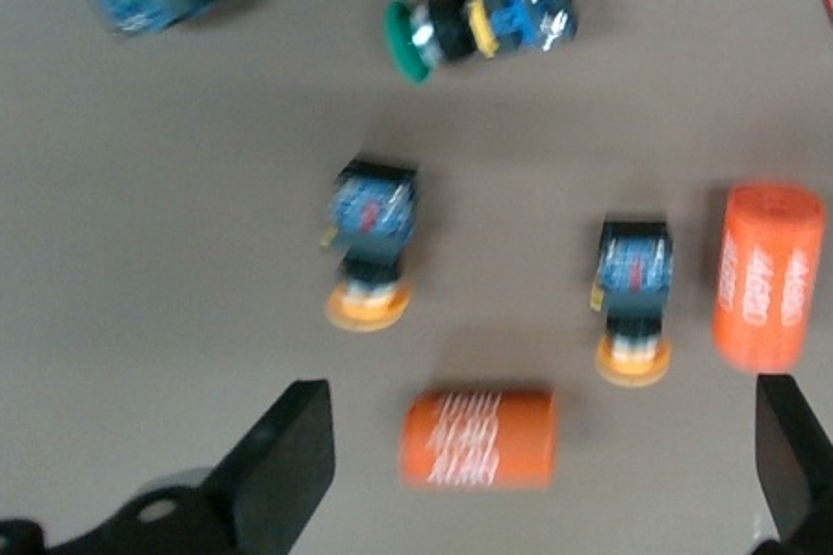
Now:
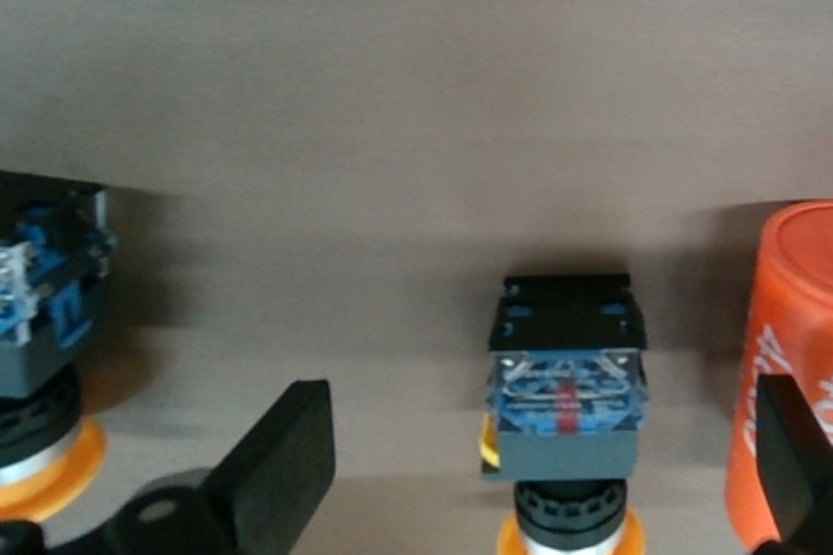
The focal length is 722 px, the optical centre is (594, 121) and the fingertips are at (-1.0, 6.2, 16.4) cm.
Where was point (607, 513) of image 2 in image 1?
[652, 336]
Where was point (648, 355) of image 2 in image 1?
[673, 259]
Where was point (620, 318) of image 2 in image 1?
[660, 236]
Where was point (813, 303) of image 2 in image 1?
[746, 226]
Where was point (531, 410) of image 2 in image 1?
[617, 281]
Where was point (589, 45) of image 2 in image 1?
[649, 108]
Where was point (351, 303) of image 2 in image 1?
[530, 229]
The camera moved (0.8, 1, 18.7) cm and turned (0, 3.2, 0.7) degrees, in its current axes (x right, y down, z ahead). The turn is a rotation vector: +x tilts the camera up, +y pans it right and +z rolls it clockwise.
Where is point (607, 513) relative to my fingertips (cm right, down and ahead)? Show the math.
In image 1: (652, 336)
Lens distortion: small
Corrected for the turn = (652, 336) rotated by (0, -3.2, -0.7) degrees = (614, 335)
Parallax in y = 335 - 513 = -178 px
Pixels from centre = 335 - 121 = 214 px
Depth = (focal length * move down - pixels from centre * move ahead) / parallax = (722 * 1 - 214 * 18.7) / (-178) = (722 - 4001.8) / (-178) = -3279.8 / (-178) = 18.4 cm
Right of the camera = (x - centre x) * depth / focal length = (607 - 594) * 18.4 / 722 = 0.3 cm
Down from the camera = (y - centre y) * depth / focal length = (513 - 121) * 18.4 / 722 = 10.0 cm
Offset = (right, down, depth) - fingertips = (0.3, 10.0, 18.4) - (-1.0, 6.2, 16.4) = (1.3, 3.8, 2.0) cm
Between the fingers? no
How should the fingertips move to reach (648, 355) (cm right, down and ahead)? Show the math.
In image 1: (673, 259)
Lens distortion: small
Corrected for the turn = (673, 259) rotated by (0, -3.2, -0.7) degrees = (634, 258)
Parallax in y = 258 - 355 = -97 px
Pixels from centre = 258 - 121 = 137 px
Depth = (focal length * move down - pixels from centre * move ahead) / parallax = (722 * 1 - 137 * 18.7) / (-97) = (722 - 2561.9) / (-97) = -1839.9 / (-97) = 19.0 cm
Right of the camera = (x - centre x) * depth / focal length = (648 - 594) * 19.0 / 722 = 1.4 cm
Down from the camera = (y - centre y) * depth / focal length = (355 - 121) * 19.0 / 722 = 6.2 cm
Offset = (right, down, depth) - fingertips = (1.4, 6.2, 19.0) - (-1.0, 6.2, 16.4) = (2.4, 0.0, 2.6) cm
Between the fingers? no
